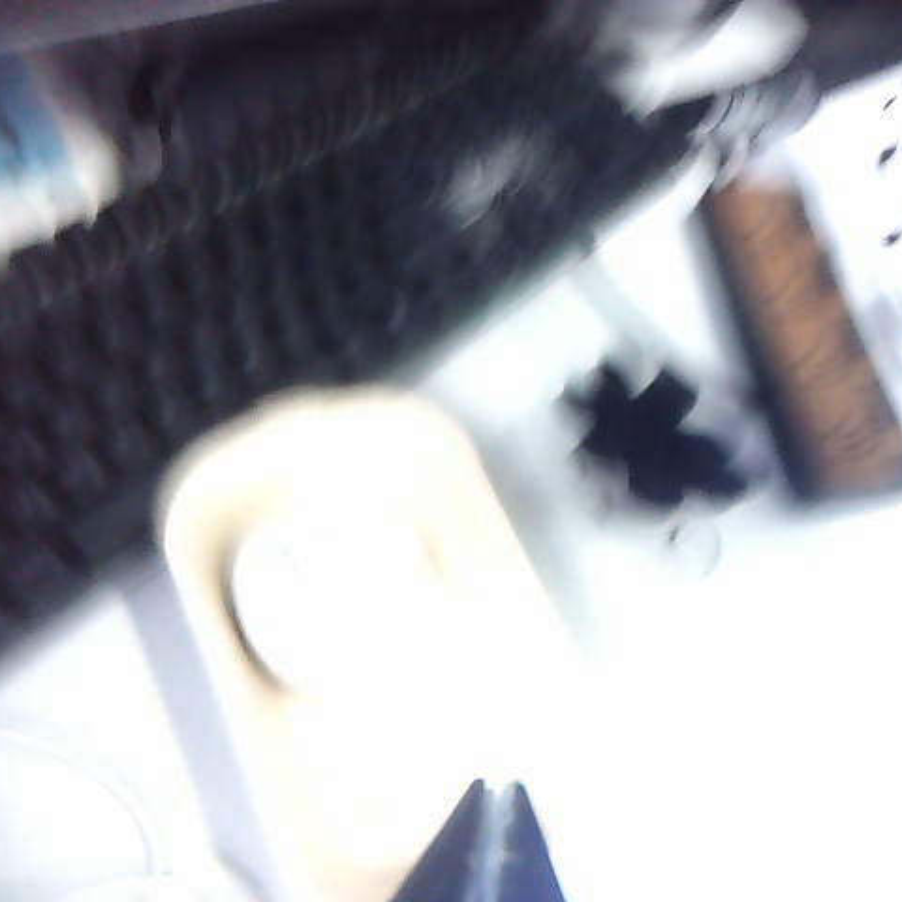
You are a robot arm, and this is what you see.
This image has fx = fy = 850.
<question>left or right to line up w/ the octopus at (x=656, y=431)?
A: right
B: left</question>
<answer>A</answer>
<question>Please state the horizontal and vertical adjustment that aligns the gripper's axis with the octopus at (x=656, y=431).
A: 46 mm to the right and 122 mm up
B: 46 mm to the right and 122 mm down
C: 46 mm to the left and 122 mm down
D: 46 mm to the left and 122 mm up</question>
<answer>B</answer>
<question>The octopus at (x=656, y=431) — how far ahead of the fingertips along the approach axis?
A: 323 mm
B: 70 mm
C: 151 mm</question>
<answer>A</answer>
